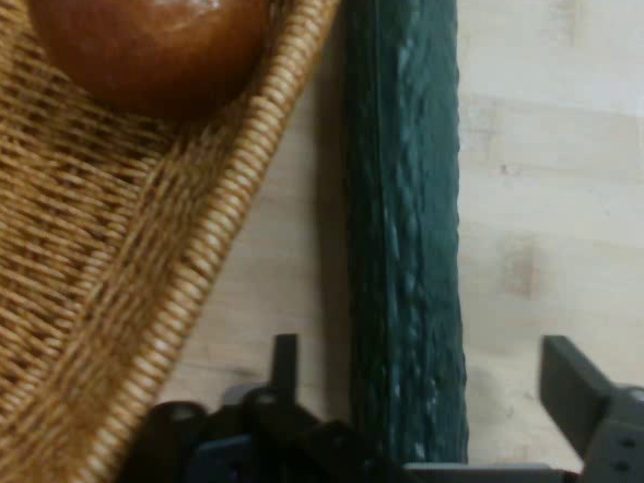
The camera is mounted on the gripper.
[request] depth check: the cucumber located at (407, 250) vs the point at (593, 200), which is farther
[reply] The point at (593, 200)
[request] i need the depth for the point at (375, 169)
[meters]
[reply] 0.197m
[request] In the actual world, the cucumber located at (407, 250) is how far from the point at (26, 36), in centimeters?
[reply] 15.5cm
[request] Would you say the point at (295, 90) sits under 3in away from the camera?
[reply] Nope
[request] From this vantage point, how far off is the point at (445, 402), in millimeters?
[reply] 183mm
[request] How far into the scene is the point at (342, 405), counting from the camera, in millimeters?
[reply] 219mm
